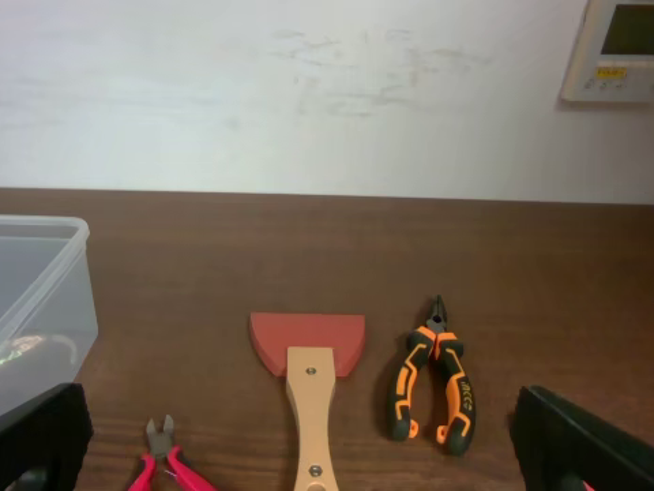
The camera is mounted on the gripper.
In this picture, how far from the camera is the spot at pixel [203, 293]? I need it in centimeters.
41.2 centimeters
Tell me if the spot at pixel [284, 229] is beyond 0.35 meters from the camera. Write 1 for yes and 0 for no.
1
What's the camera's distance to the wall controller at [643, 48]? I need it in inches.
21.3 inches
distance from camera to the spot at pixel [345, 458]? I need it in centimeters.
27.4 centimeters
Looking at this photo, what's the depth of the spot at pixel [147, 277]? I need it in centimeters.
42.9 centimeters
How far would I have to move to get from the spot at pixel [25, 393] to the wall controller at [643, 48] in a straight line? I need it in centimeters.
69.8 centimeters
